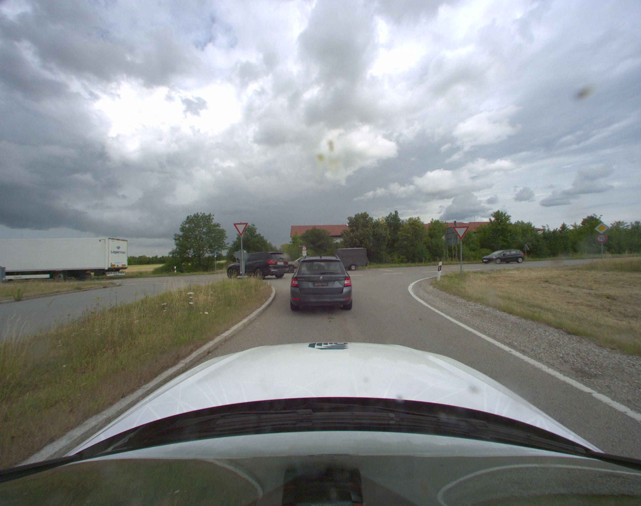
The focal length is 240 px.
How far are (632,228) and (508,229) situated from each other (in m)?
27.4

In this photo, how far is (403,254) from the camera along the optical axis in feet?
128

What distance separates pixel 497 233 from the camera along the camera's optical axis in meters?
41.2

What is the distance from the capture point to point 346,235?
35835mm

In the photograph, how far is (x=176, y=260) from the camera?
33.9 metres

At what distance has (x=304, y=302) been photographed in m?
5.69

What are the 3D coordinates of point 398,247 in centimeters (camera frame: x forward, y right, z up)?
(3970, 1218, 73)

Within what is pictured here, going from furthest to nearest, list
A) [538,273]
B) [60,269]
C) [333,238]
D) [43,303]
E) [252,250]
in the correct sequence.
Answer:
1. [333,238]
2. [252,250]
3. [60,269]
4. [538,273]
5. [43,303]

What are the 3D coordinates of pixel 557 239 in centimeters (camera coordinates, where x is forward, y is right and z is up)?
(3962, 3845, 194)

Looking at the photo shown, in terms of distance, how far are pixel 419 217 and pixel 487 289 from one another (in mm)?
31263

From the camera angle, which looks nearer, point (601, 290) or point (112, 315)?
point (112, 315)

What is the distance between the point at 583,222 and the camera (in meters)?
43.4

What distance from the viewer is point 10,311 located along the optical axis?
7.65m

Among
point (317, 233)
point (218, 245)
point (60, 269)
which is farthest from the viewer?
point (317, 233)

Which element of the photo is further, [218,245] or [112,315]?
[218,245]

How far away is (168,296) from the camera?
7.68 meters

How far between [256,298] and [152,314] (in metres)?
2.70

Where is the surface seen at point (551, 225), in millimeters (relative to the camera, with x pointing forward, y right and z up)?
(43758, 41264, 4665)

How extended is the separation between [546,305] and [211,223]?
37.0 meters

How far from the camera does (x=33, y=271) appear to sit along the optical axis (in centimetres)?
2121

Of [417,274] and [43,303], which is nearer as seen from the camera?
[43,303]

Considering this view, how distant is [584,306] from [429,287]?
450cm

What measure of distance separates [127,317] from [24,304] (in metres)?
7.47
